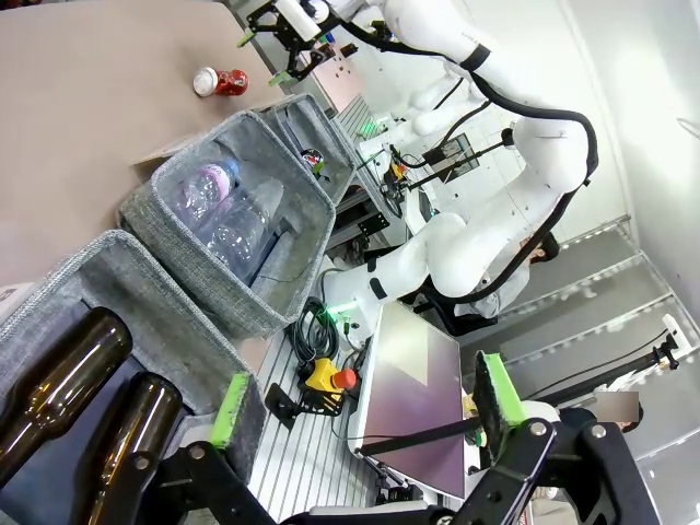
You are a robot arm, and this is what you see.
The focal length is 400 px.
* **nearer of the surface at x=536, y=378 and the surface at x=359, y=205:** The surface at x=359, y=205
